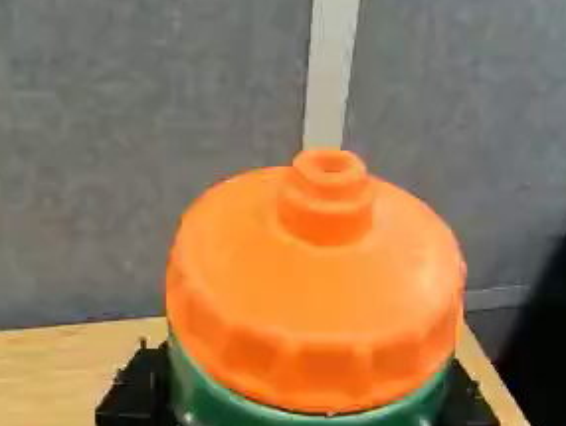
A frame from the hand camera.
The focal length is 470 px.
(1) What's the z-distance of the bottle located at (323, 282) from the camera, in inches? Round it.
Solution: 3 inches
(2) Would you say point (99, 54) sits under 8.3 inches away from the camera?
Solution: no
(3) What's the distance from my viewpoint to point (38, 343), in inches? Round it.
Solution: 20 inches
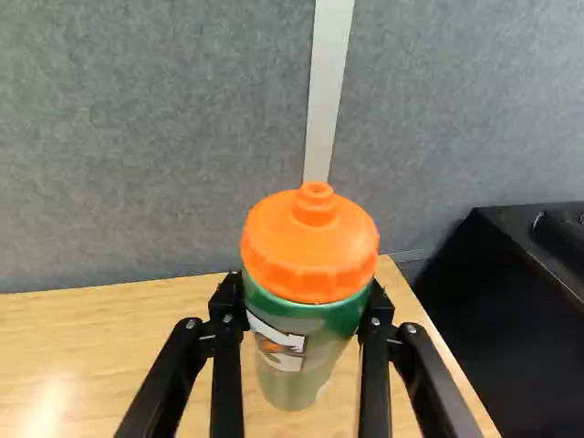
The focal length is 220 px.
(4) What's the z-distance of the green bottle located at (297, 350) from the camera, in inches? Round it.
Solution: 4 inches
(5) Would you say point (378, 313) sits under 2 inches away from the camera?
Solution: no
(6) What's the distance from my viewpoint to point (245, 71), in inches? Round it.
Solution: 10 inches
